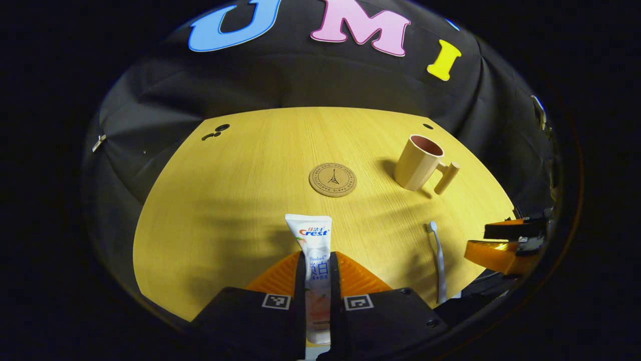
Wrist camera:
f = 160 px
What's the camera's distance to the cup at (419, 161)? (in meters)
I'd estimate 0.249 m.

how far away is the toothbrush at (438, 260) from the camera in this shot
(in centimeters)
Close to 18.5 cm.

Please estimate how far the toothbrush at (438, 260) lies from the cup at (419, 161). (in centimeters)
Just about 20.3 cm.

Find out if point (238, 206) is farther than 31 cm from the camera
No.

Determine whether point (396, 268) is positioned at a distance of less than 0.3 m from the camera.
Yes.

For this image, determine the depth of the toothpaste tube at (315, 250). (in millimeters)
123 mm from the camera.

